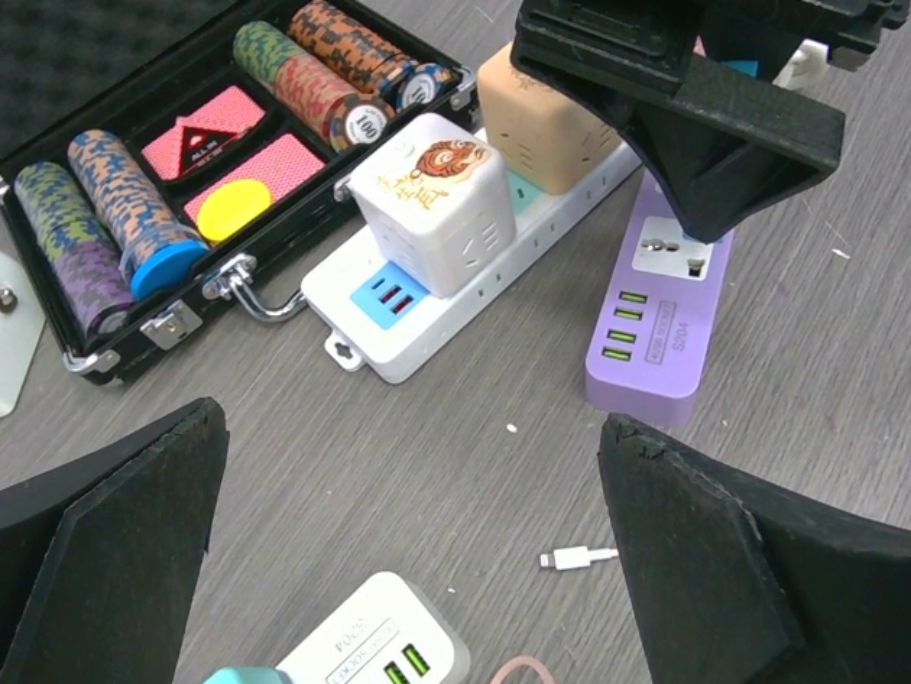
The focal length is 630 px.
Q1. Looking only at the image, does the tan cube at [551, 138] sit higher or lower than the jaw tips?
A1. higher

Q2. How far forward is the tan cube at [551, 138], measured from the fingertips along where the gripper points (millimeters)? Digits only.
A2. 184

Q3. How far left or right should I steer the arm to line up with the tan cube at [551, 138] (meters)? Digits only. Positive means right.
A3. +0.063

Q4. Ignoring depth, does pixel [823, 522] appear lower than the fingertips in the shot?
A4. yes

